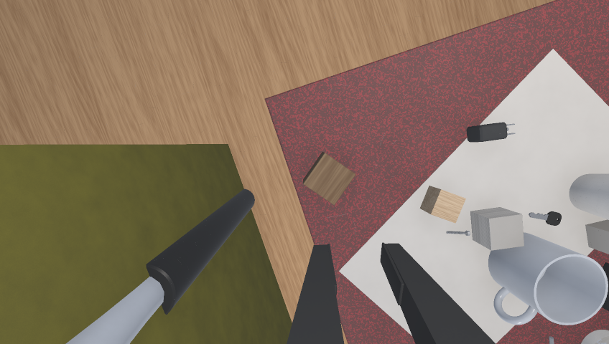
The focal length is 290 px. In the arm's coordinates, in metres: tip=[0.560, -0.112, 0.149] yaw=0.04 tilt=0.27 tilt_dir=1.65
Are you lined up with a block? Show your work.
Block: at (328, 178)
Going straight down, the gripper lands at: (322, 185)
Error right in the image ~ 0.007 m
Error up in the image ~ 0.010 m
Image right, in the arm's axes = (cos(yaw), sin(yaw)) = (cos(0.04), sin(0.04)) = (0.999, 0.040)
Image up, in the arm's axes = (-sin(yaw), cos(yaw)) = (-0.040, 0.999)
Move = error right * image right + error up * image up = 0.007 * (0.999, 0.040) + 0.010 * (-0.040, 0.999) = (0.007, 0.010) m
Goal = tip + move = (0.560, -0.112) + (0.007, 0.010) = (0.567, -0.102) m
Length of the move = sqrt(0.007**2 + 0.010**2) = 0.012 m
Lined up (within 0.02 m)? 0.012 < 0.02, so yes
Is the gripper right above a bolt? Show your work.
Bolt: at (465, 232)
Going straight down, the gripper lands at: (322, 185)
Error right in the image ~ 0.216 m
Error up in the image ~ -0.081 m
Image right, in the arm's axes = (cos(yaw), sin(yaw)) = (cos(0.04), sin(0.04)) = (0.999, 0.040)
Image up, in the arm's axes = (-sin(yaw), cos(yaw)) = (-0.040, 0.999)
Move = error right * image right + error up * image up = 0.216 * (0.999, 0.040) + (-0.081) * (-0.040, 0.999) = (0.219, -0.072) m
Goal = tip + move = (0.560, -0.112) + (0.219, -0.072) = (0.779, -0.184) m
Length of the move = sqrt(0.219**2 + (-0.072)**2) = 0.231 m
Lined up (within 0.02 m)? 0.231 >= 0.02, so no
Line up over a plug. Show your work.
Plug: at (487, 132)
Going straight down, the gripper lands at: (322, 185)
Error right in the image ~ 0.222 m
Error up in the image ~ 0.067 m
Image right, in the arm's axes = (cos(yaw), sin(yaw)) = (cos(0.04), sin(0.04)) = (0.999, 0.040)
Image up, in the arm's axes = (-sin(yaw), cos(yaw)) = (-0.040, 0.999)
Move = error right * image right + error up * image up = 0.222 * (0.999, 0.040) + 0.067 * (-0.040, 0.999) = (0.219, 0.076) m
Goal = tip + move = (0.560, -0.112) + (0.219, 0.076) = (0.779, -0.036) m
Length of the move = sqrt(0.219**2 + 0.076**2) = 0.232 m
Lined up before the move (within 0.02 m)? 0.232 >= 0.02, so no
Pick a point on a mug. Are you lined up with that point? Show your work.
Mug: at (557, 287)
Going straight down, the gripper lands at: (322, 185)
Error right in the image ~ 0.335 m
Error up in the image ~ -0.154 m
Image right, in the arm's axes = (cos(yaw), sin(yaw)) = (cos(0.04), sin(0.04)) = (0.999, 0.040)
Image up, in the arm's axes = (-sin(yaw), cos(yaw)) = (-0.040, 0.999)
Move = error right * image right + error up * image up = 0.335 * (0.999, 0.040) + (-0.154) * (-0.040, 0.999) = (0.341, -0.140) m
Goal = tip + move = (0.560, -0.112) + (0.341, -0.140) = (0.901, -0.252) m
Length of the move = sqrt(0.341**2 + (-0.140)**2) = 0.369 m
Lined up (within 0.02 m)? 0.369 >= 0.02, so no
